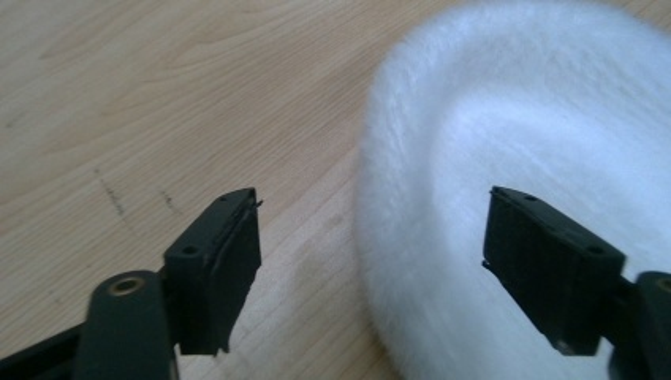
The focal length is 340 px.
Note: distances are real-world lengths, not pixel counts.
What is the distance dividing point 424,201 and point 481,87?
0.066 meters

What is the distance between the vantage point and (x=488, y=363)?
13.5cm

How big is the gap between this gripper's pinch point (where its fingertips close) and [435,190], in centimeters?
5.6

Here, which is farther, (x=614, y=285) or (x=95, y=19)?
(x=95, y=19)

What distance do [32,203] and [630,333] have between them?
8.88 inches

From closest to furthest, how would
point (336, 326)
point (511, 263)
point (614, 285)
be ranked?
1. point (614, 285)
2. point (511, 263)
3. point (336, 326)

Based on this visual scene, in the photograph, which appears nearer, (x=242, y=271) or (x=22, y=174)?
(x=242, y=271)

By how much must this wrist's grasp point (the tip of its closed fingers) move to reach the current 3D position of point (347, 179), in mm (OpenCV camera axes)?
(-5, -11, 47)

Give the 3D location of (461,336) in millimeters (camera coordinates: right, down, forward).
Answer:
(52, 60, 138)

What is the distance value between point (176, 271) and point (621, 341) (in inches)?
3.35

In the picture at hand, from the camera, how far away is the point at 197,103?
0.576 feet

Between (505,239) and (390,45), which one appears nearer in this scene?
(505,239)

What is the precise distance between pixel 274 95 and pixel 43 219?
4.93 inches

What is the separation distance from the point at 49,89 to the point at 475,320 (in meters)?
0.241

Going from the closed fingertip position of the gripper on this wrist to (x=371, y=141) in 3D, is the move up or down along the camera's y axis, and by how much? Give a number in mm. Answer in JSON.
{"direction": "up", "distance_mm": 30}

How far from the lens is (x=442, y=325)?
0.140 meters

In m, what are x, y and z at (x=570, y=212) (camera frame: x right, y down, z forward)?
(0.104, 0.010, 0.150)

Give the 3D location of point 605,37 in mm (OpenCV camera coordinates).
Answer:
(139, -78, 174)

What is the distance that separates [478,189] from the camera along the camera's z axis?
15.5cm

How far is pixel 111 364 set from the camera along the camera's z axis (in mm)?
48

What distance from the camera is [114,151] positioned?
0.558ft

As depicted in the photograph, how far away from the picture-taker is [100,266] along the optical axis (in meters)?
0.154

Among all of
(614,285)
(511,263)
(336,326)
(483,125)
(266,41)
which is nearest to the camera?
(614,285)

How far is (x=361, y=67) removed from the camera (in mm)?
177

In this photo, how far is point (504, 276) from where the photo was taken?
9.1 cm

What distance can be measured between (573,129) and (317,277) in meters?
0.138

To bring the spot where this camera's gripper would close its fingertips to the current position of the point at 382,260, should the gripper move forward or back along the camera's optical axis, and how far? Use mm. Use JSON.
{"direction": "forward", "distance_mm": 36}
